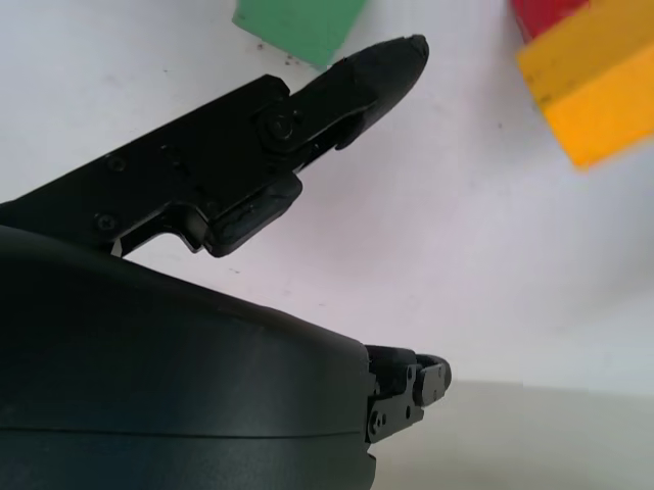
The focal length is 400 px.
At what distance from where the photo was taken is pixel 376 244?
41.5 cm

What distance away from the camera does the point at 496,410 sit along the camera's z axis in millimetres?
858

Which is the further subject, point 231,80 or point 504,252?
point 504,252

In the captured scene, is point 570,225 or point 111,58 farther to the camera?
point 570,225

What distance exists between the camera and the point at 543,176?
334 millimetres

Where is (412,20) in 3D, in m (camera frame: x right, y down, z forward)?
(0.044, -0.130, 0.230)

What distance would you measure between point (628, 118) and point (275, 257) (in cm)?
33.1

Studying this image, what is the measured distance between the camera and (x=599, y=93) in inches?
6.36

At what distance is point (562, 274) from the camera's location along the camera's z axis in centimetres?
46.0

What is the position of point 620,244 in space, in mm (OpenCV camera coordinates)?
(294, -2, 410)

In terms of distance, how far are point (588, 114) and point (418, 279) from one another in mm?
321

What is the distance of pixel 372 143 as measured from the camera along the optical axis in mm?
305

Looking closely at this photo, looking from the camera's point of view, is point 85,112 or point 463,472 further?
point 463,472

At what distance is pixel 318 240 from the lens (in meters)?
0.408

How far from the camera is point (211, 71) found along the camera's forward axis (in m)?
0.257

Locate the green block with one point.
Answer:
[298,25]

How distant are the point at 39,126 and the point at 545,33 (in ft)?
1.108

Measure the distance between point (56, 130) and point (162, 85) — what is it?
10.2 centimetres
